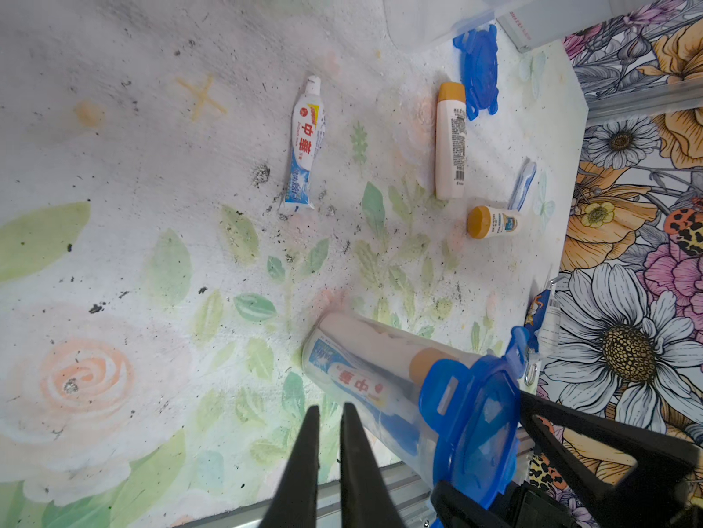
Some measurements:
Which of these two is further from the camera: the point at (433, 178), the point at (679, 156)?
For the point at (433, 178) versus the point at (679, 156), the deeper object is the point at (679, 156).
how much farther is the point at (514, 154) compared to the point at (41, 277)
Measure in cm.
Relative to the point at (41, 277), the point at (514, 154) is further back by 35.6 centimetres.
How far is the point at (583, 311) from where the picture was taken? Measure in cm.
Looking through the camera, the point at (583, 311) is about 72.2 centimetres away.
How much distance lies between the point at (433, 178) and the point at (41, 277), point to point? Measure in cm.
The real-world distance between the point at (433, 178) and the point at (41, 277) is approximately 35.3 centimetres.
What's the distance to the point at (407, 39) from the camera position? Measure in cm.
The point at (407, 39) sits 29.8 centimetres from the camera.
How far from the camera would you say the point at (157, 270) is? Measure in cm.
Relative to the camera, the point at (157, 270) sits at a depth of 17.9 centimetres.
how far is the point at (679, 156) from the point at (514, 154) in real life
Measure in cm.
The point at (514, 154) and the point at (679, 156) are 45.9 centimetres apart.
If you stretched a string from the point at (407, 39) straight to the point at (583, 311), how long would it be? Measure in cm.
In the real scene, the point at (407, 39) and the point at (583, 311) are separated by 71.4 centimetres, point to point.
